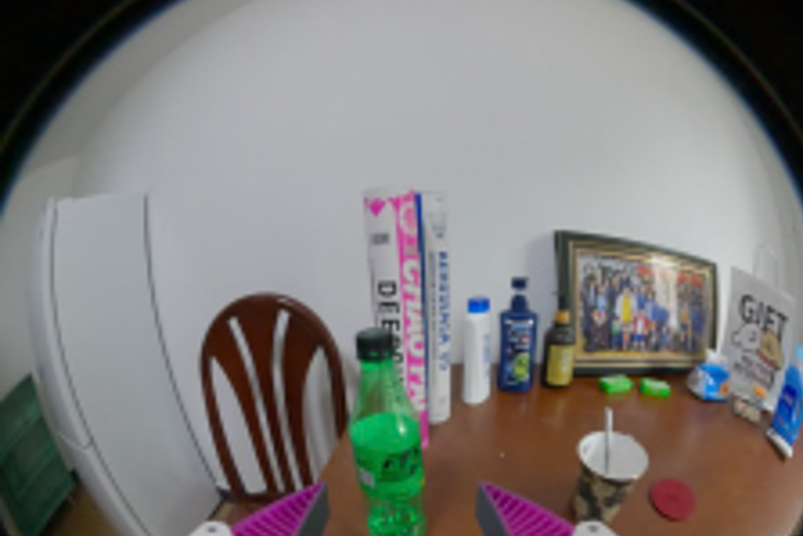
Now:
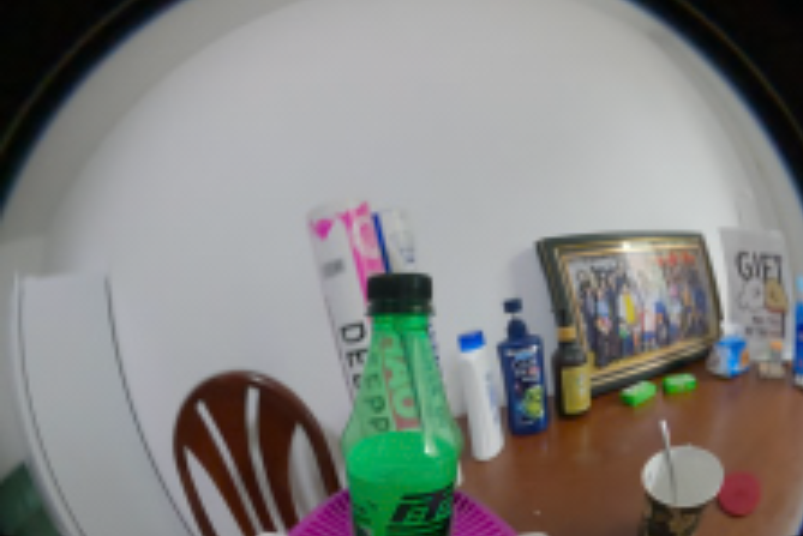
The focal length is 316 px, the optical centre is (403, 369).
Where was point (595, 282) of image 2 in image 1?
[600, 278]
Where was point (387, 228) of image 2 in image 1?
[425, 207]
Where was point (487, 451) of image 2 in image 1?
[475, 397]
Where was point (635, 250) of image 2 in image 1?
[645, 260]
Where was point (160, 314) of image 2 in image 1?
[200, 235]
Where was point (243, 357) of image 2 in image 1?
[277, 279]
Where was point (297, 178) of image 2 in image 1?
[350, 132]
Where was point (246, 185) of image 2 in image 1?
[301, 130]
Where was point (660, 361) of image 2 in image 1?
[645, 363]
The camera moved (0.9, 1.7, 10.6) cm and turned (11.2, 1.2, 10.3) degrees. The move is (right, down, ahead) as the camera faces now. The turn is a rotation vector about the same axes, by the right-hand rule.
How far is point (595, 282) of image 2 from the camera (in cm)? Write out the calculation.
Same point in image 1: (600, 278)
Lens distortion: too large to triangulate
Depth ≈ 58.7 cm
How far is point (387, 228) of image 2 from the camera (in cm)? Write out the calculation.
Same point in image 1: (425, 207)
Lens distortion: too large to triangulate
Depth ≈ 36.3 cm
